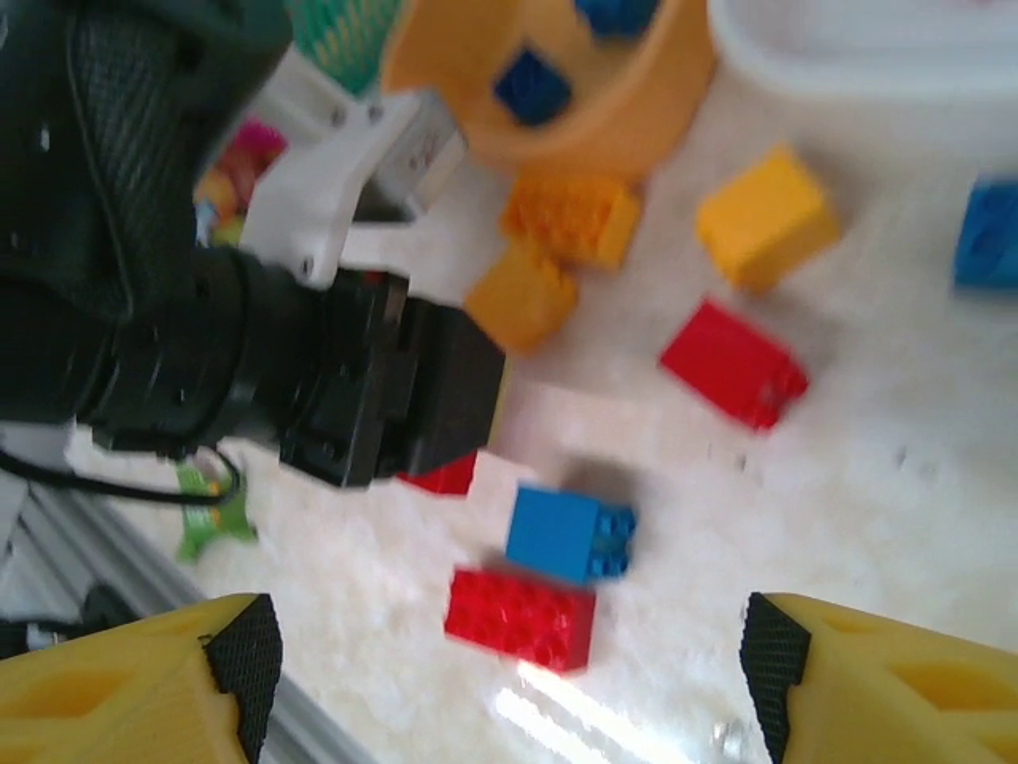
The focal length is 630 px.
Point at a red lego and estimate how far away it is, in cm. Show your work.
Pixel: (726, 358)
Edge pixels: (684, 327), (786, 403)
Apparent span = √((786 - 684)² + (403 - 327)²) = 127 px
Real span ≈ 4.6 cm
Depth = focal length · real span / apparent span = 630 · 4.6 / 127 = 22.8 cm
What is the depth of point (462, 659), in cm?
29.3
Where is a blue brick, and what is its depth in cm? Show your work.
Pixel: (570, 537)
Edge pixels: (512, 524), (627, 550)
Apparent span = √((627 - 512)² + (550 - 524)²) = 118 px
Real span ≈ 4.8 cm
Depth = focal length · real span / apparent span = 630 · 4.8 / 118 = 25.6 cm
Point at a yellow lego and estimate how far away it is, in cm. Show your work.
Pixel: (769, 222)
Edge pixels: (734, 180), (796, 265)
Apparent span = √((796 - 734)² + (265 - 180)²) = 105 px
Real span ≈ 4.0 cm
Depth = focal length · real span / apparent span = 630 · 4.0 / 105 = 24.0 cm
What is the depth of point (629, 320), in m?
0.28
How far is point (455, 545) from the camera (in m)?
0.31
